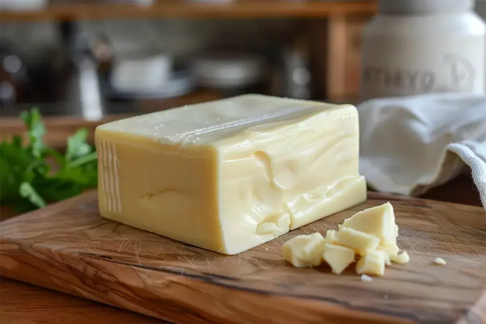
> camera distance: the green herb leaf seen at 34,131 less than the block of cheese seen at 229,168?
no
> Compare point 436,84 with the crumbled cheese piece seen at 357,240: which one is closer to the camera?
crumbled cheese piece seen at 357,240
> Please compute the straight-line distance between the green herb leaf seen at 34,131 and the block of cheese seen at 229,168. Use cm. No need to be exact. Number only.
20
> I want to know how far point 473,256 is from the camera. Use cm. No need to be exact. Number only.
46
> I want to know how far the crumbled cheese piece seen at 357,240 is from point 473,256. Use cm. No need to be exact. Number only.
6
> Range to point 164,215? Use cm. No need to be exact. Number only.
50
> What's the distance to point 58,255 from the camera position? Use cm. No need to be exact. Number only.
48
